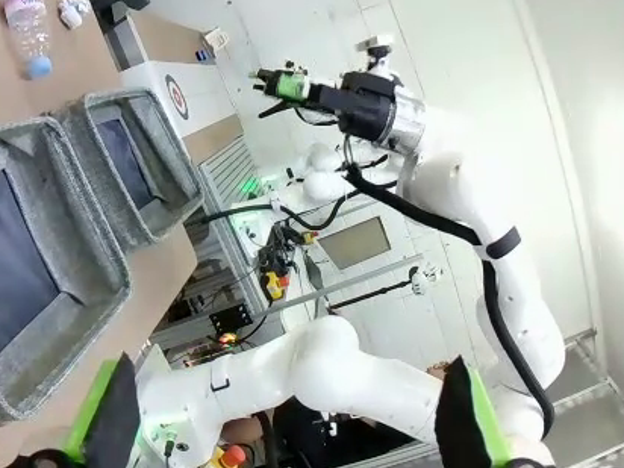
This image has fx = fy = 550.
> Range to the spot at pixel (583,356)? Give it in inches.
153.9 inches
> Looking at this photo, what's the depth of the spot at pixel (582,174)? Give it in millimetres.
3367 millimetres
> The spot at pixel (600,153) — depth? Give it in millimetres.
2992 millimetres
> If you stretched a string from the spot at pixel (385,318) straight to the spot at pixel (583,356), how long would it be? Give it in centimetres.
168.8 centimetres
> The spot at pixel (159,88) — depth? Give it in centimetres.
176.1 centimetres
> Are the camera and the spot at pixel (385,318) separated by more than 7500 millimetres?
no
